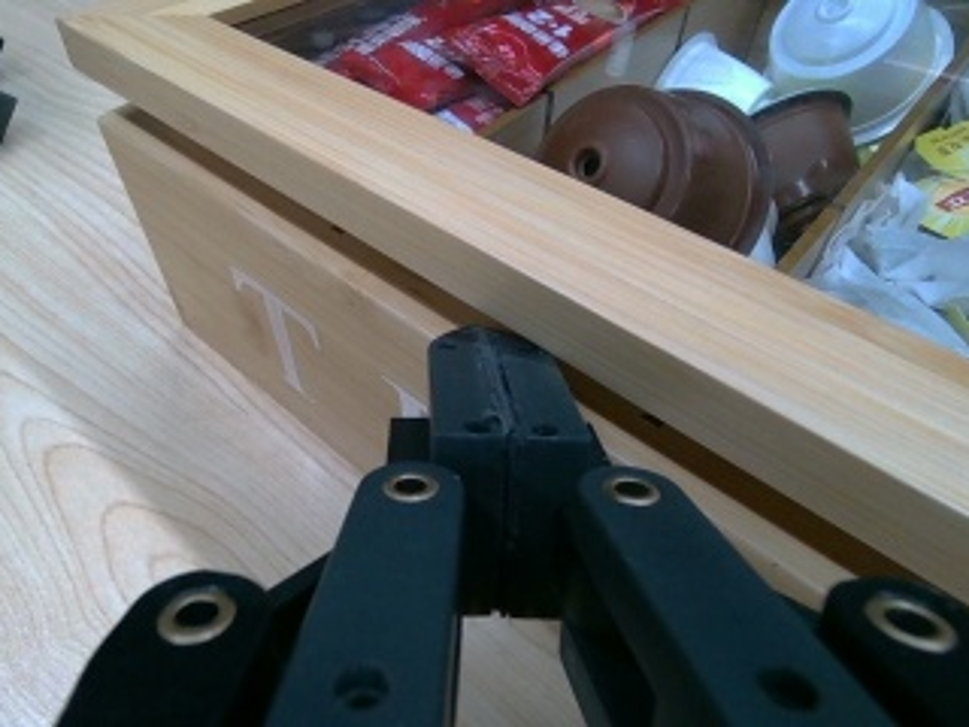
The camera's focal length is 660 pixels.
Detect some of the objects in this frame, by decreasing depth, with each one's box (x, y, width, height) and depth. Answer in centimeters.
1. brown coffee capsule: [751, 91, 109, 151]; 17.8 cm
2. red packet: [445, 0, 239, 106]; 16.3 cm
3. red packet: [336, 39, 139, 73]; 16.3 cm
4. red packet: [436, 88, 76, 45]; 15.9 cm
5. brown coffee capsule: [539, 85, 233, 169]; 14.6 cm

